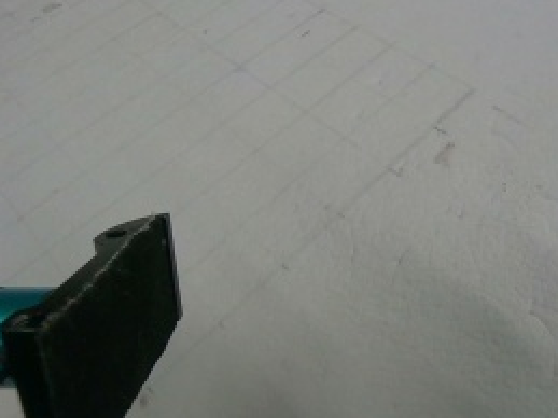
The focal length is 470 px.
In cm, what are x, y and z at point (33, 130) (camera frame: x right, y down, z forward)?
(-9.1, -2.9, 18.7)

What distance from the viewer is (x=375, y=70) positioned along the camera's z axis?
0.579 feet

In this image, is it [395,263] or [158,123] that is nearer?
[395,263]

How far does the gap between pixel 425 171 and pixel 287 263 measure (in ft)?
0.176

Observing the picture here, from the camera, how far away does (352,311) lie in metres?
0.124

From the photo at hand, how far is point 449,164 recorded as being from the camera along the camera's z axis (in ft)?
0.481

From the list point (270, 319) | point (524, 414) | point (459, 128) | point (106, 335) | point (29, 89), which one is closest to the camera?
point (106, 335)

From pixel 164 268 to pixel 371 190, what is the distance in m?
0.076

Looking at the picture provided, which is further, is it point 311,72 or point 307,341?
point 311,72

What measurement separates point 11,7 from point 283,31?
0.451 ft

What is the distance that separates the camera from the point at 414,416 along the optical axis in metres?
0.107

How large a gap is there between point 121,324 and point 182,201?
0.081 metres

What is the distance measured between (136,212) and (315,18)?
0.112 metres

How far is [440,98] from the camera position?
163mm

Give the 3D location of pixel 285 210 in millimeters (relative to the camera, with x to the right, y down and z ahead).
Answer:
(2, 0, 147)

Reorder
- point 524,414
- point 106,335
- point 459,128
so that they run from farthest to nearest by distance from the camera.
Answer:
1. point 459,128
2. point 524,414
3. point 106,335

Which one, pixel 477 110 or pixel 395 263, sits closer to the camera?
pixel 395 263

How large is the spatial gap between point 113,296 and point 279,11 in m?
0.167

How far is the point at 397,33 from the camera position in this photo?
0.612 ft

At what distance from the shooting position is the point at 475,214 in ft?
0.444

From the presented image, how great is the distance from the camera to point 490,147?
0.487 ft

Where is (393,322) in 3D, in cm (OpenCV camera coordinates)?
(3.0, 3.0, 12.1)

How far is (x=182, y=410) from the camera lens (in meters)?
0.118
